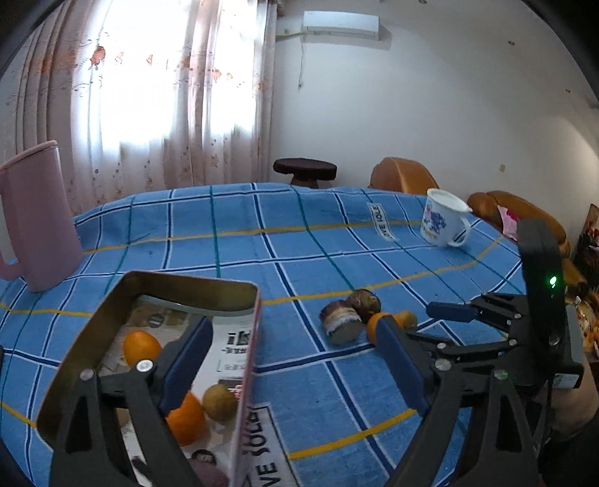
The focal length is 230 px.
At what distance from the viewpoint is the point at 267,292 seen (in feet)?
0.848

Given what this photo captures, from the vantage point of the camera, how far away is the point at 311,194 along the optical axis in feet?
1.346

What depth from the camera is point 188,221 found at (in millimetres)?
352

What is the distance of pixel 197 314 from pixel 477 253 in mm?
509

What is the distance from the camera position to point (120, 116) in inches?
27.08

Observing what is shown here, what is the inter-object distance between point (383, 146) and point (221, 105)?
66.34 inches

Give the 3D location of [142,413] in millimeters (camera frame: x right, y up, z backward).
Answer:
(-46, -48, -45)

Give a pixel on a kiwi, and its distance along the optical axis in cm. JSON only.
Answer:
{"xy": [220, 402], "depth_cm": 12.6}

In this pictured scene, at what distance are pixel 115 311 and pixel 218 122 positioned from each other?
1.699 m

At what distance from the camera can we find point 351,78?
71.96 inches

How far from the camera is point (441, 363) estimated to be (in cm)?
6.8

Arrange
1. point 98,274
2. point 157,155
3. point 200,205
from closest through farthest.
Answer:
point 98,274 → point 200,205 → point 157,155

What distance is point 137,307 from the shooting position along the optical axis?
205mm

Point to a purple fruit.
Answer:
[210,474]

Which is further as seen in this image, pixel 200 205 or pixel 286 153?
pixel 286 153

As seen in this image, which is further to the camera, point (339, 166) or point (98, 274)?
point (339, 166)

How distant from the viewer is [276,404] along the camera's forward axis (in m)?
0.149

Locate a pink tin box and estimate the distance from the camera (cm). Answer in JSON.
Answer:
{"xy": [245, 378], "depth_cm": 12.3}

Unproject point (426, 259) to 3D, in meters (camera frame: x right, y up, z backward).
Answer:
(0.230, -0.006, -0.348)

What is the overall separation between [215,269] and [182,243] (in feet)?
0.299
